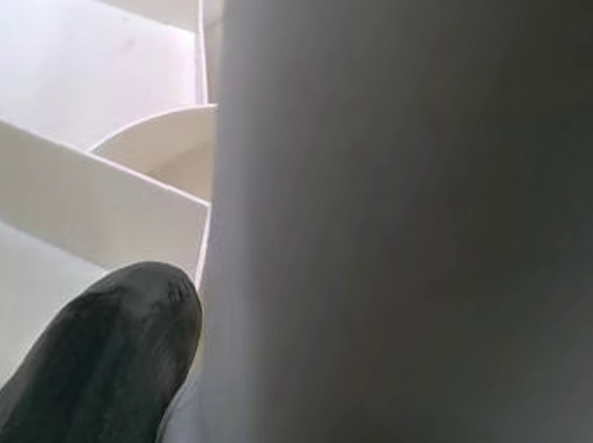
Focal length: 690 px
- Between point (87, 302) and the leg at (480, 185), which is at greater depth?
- Point (87, 302).
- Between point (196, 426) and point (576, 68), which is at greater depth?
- Point (196, 426).
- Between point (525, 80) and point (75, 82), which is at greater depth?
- Point (75, 82).
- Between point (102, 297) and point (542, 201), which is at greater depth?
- Point (102, 297).
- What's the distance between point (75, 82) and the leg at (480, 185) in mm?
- ~203 millimeters.
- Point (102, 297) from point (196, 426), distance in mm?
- ~17 millimeters.
